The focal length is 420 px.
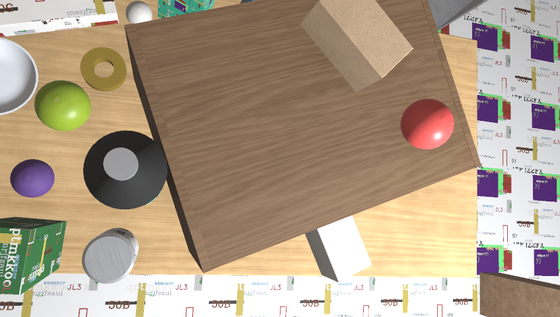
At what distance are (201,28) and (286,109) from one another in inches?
5.67

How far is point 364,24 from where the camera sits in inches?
19.55

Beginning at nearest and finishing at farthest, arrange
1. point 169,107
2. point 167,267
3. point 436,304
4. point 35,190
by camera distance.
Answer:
point 169,107, point 35,190, point 167,267, point 436,304

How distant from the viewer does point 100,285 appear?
138.1 cm

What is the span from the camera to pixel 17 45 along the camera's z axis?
2.062 feet

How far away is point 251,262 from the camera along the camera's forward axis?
2.376 ft

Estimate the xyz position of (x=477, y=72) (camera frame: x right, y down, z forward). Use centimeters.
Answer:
(91.0, -39.3, 191.3)

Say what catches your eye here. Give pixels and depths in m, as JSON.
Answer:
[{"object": "can", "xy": [110, 255], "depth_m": 0.549}, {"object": "ball", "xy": [138, 12], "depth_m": 0.670}, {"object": "box", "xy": [356, 39], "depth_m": 0.492}]

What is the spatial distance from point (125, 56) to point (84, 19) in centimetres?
8.0

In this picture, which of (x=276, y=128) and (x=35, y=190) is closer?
(x=276, y=128)

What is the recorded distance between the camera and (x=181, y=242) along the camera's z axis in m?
0.694

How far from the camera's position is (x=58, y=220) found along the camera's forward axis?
0.636 metres

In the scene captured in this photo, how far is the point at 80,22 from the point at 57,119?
171 millimetres

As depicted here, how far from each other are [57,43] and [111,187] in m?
0.379

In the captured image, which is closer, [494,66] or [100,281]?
[100,281]

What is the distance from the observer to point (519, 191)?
191.4cm

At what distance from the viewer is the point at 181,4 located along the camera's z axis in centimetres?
64.2

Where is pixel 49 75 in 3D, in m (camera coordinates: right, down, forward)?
(-0.367, -0.132, 0.661)
